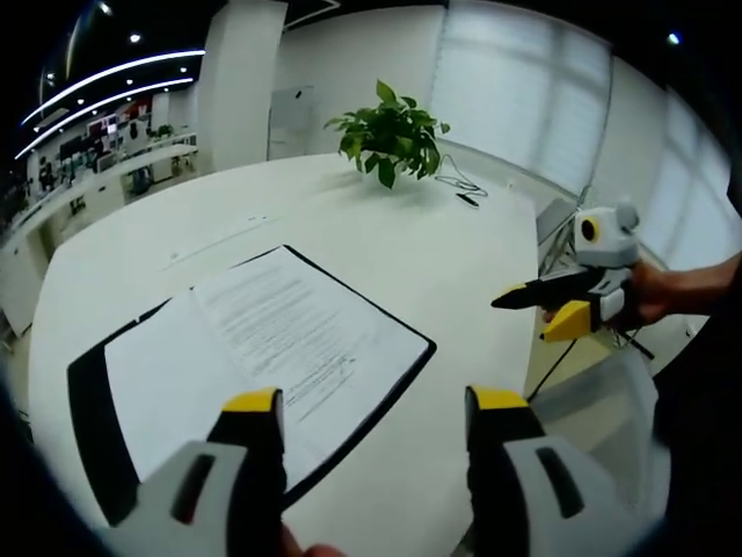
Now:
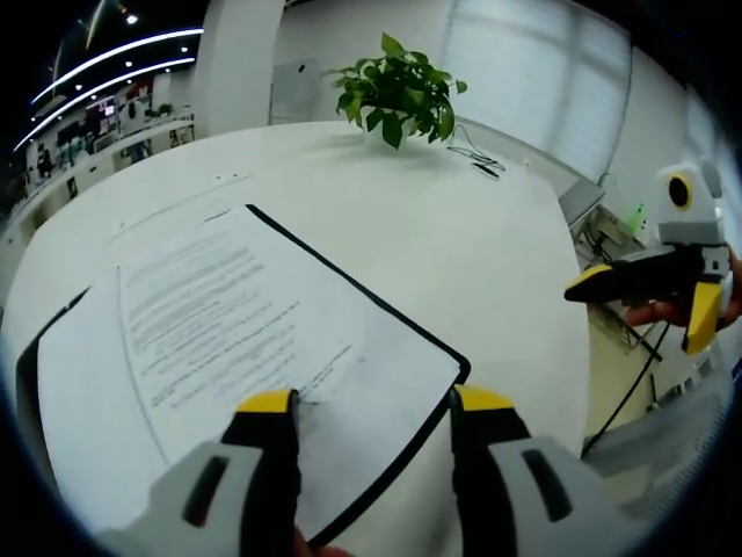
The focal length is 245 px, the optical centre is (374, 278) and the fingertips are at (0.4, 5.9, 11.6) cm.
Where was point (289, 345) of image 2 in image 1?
[335, 334]
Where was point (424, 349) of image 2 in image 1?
[408, 337]
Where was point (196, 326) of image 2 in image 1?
[277, 328]
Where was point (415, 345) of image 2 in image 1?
[402, 335]
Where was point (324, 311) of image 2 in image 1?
[352, 316]
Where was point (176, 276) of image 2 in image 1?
[251, 297]
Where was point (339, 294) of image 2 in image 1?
[359, 307]
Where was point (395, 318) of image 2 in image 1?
[393, 320]
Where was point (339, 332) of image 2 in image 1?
[360, 328]
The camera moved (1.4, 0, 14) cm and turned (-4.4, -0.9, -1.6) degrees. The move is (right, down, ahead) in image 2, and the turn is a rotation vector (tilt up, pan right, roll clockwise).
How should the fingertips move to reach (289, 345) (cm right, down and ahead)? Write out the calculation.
In image 1: (335, 334)
Lens distortion: too large to triangulate
Depth by eye ≈ 14.5 cm
Right of the camera ≈ -5.4 cm
Down from the camera ≈ 4.2 cm
From the fingertips = (right, down, depth) - fingertips = (-5.4, 4.2, 14.5) - (0.4, 5.9, 11.6) = (-5.8, -1.7, 2.9) cm
Between the fingers? no
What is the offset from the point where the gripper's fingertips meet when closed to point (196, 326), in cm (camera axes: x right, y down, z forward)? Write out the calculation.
In image 1: (277, 328)
Lens distortion: too large to triangulate
Depth by eye ≈ 13.8 cm
Right of the camera ≈ -12.6 cm
Down from the camera ≈ 3.4 cm
From the fingertips = (right, down, depth) - fingertips = (-12.6, 3.4, 13.8) - (0.4, 5.9, 11.6) = (-13.0, -2.5, 2.2) cm
Between the fingers? no
